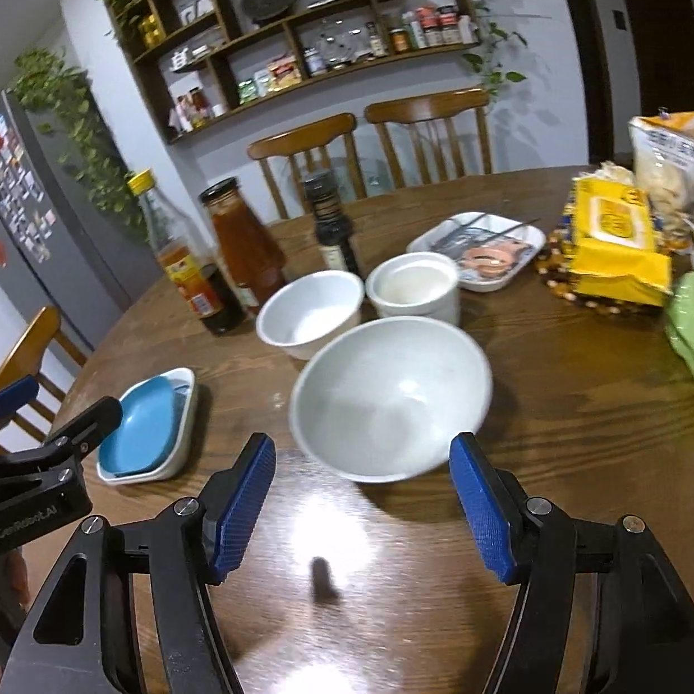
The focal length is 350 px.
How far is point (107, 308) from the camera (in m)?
1.145
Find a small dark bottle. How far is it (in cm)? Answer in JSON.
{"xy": [334, 229], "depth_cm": 35.5}
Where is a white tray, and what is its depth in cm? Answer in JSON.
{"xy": [496, 224], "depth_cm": 42.9}
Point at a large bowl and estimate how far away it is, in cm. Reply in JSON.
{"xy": [381, 404], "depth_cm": 28.8}
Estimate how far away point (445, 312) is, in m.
0.296
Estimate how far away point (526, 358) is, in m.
0.286
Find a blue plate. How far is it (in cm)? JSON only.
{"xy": [143, 439], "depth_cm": 33.4}
